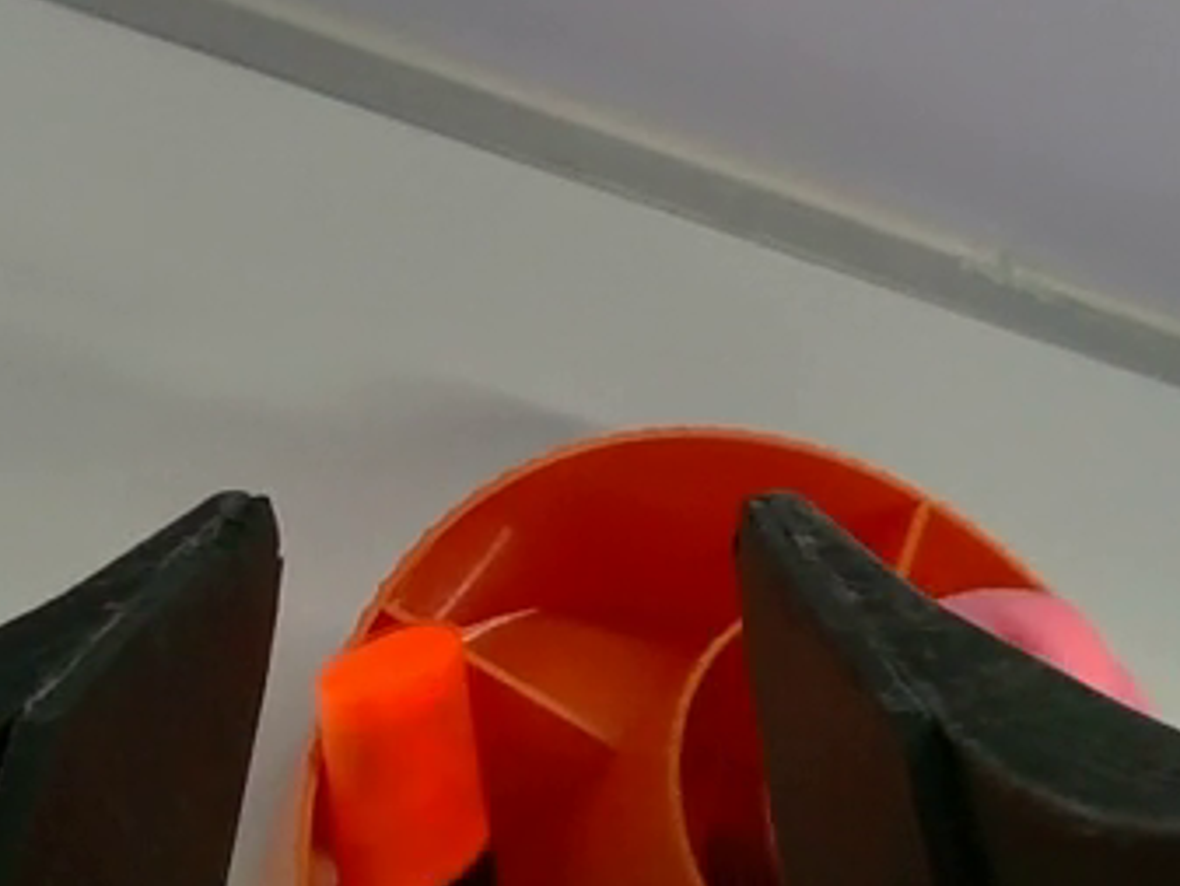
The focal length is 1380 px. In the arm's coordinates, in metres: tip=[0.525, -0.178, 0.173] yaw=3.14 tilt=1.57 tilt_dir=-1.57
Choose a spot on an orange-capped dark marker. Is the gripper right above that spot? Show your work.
Orange-capped dark marker: at (400, 786)
Spot straight below the gripper: (400, 694)
Gap right in the picture ~ 0.002 m
Gap up in the picture ~ -0.010 m
Picture right, in the arm's axes = (cos(yaw), sin(yaw)) = (cos(3.14), sin(3.14)) = (-1.000, 0.002)
Picture up, in the arm's axes = (-sin(yaw), cos(yaw)) = (-0.002, -1.000)
Move = gap right * picture right + gap up * picture up = 0.002 * (-1.000, 0.002) + (-0.010) * (-0.002, -1.000) = (-0.002, 0.010) m
Goal = tip + move = (0.525, -0.178) + (-0.002, 0.010) = (0.523, -0.168) m
Distance to move = sqrt((-0.002)**2 + 0.010**2) = 0.010 m
Lined up (within 0.02 m)? 0.010 < 0.02, so yes
